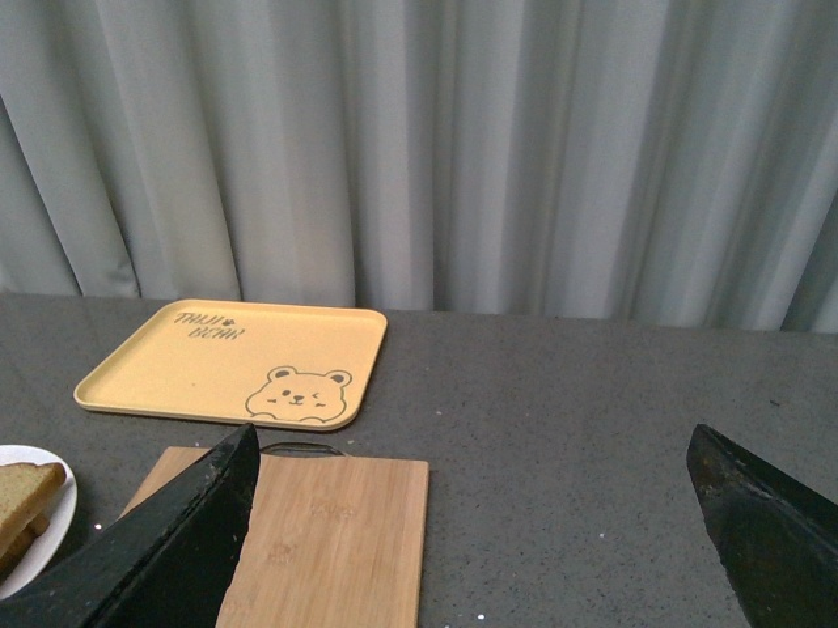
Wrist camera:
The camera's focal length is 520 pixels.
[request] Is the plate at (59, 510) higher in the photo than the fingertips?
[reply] no
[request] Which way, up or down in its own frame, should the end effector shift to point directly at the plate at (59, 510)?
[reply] down
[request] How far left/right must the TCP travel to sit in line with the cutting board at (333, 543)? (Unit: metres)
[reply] 0.072 m left
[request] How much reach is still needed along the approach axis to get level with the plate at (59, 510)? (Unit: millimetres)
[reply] 199 mm
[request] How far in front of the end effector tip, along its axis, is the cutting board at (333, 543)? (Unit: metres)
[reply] 0.172 m
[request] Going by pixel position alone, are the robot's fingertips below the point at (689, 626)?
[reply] no
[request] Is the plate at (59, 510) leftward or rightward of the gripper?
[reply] left
